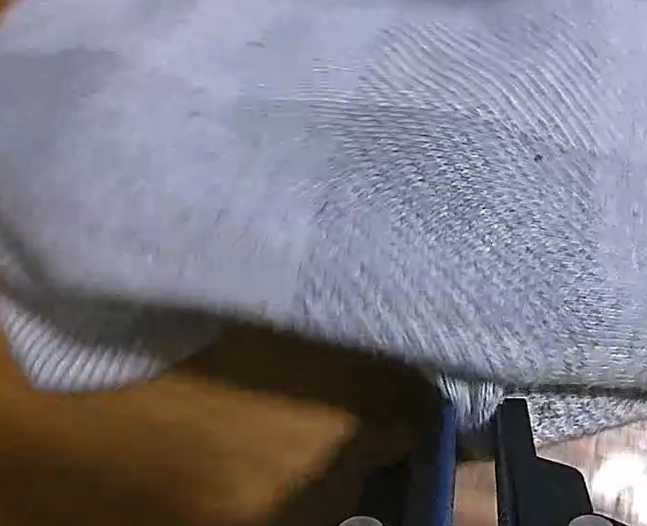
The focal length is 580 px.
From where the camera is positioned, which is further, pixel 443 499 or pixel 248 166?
pixel 248 166

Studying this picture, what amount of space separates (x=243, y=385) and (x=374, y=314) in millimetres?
47

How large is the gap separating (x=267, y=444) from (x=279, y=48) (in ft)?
0.31

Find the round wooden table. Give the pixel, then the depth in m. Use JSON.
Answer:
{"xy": [102, 518], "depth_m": 0.129}

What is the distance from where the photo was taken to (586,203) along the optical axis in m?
0.12

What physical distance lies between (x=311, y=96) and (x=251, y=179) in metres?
0.03

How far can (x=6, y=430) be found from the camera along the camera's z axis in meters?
0.14

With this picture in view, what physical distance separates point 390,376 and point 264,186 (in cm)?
5.5

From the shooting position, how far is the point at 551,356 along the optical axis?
0.11 metres

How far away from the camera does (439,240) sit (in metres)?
0.11

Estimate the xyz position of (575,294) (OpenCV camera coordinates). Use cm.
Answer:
(5.1, 0.7, 11.0)

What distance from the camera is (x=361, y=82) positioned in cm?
12.8

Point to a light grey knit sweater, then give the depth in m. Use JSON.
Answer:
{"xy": [480, 149], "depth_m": 0.118}

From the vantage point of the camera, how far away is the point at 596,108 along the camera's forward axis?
0.12m

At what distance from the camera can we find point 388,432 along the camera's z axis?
0.435 feet

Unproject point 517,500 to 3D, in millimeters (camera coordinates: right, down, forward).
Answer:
(29, 38, 83)

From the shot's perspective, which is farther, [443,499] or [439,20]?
[439,20]

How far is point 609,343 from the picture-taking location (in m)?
0.11
